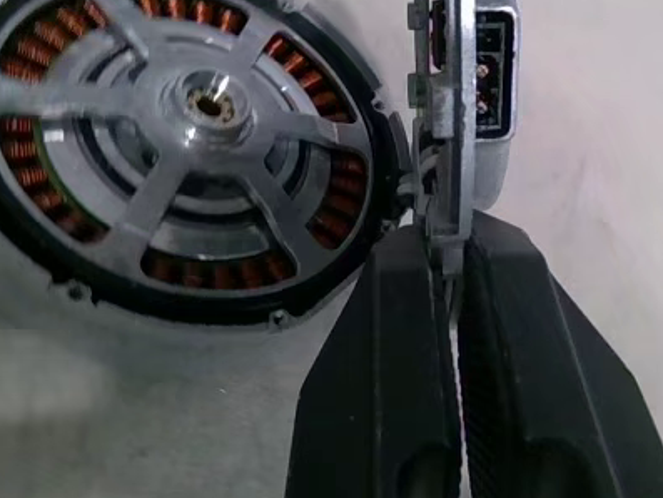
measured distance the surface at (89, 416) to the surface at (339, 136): 79mm
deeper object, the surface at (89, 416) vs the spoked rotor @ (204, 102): The spoked rotor @ (204, 102)
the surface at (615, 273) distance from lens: 198mm
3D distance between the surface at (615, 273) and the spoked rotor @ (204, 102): 132mm
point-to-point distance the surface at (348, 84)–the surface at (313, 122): 17mm
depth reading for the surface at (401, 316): 72mm
